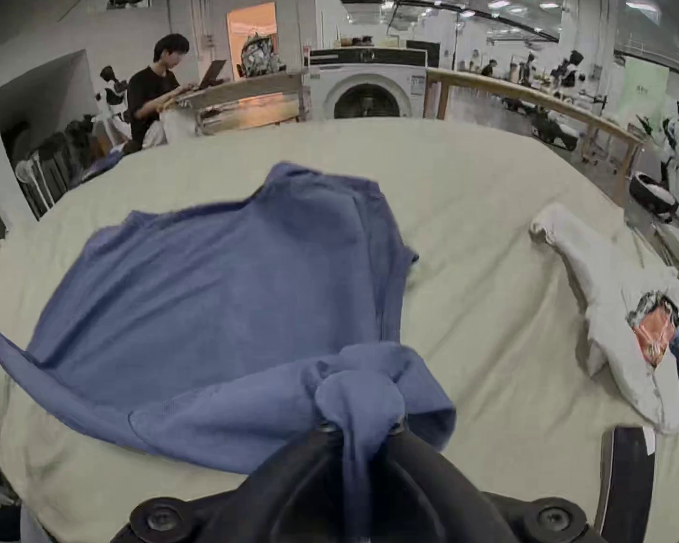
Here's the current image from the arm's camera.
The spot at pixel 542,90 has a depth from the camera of 3.808 m.
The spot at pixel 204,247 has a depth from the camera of 0.357 m.
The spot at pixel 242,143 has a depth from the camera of 0.714 m.
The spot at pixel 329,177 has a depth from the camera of 0.389 m.
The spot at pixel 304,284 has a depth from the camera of 0.291 m.
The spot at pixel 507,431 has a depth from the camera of 0.169 m.
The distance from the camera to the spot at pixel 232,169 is 0.563 m.
